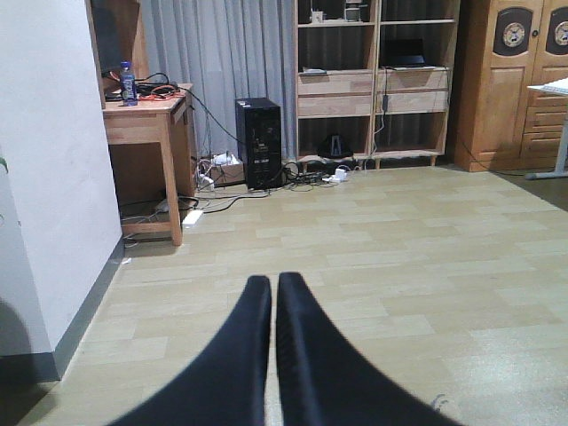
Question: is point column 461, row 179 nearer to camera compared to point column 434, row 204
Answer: Nope

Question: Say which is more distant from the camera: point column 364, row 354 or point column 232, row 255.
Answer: point column 232, row 255

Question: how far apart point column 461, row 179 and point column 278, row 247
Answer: I'd say 5.6 feet.

